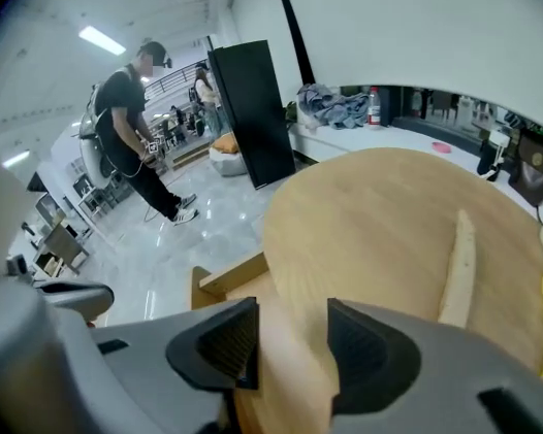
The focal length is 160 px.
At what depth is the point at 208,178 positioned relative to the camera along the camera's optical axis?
1945mm

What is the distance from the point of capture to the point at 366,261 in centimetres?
16.1

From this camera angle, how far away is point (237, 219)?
3.588ft

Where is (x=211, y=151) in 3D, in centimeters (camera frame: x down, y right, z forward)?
(-81.7, -75.7, 182.5)

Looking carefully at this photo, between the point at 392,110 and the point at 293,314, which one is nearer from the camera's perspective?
the point at 293,314

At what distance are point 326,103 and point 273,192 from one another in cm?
73.1

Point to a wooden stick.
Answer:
(459, 268)

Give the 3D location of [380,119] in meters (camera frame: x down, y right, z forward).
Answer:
(-0.533, 0.561, 0.633)

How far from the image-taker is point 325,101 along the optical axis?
81.1 centimetres

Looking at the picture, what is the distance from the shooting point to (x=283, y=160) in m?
1.246

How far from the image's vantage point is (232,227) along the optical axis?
1040 mm

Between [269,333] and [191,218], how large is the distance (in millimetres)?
1278

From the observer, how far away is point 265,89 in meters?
0.905

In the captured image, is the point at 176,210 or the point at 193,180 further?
the point at 193,180

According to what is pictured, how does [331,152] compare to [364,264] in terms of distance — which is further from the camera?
[331,152]

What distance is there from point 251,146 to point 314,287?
1149mm

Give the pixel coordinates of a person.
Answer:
(133, 119)

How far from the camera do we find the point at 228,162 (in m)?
1.597

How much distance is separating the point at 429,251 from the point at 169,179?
3.420 meters
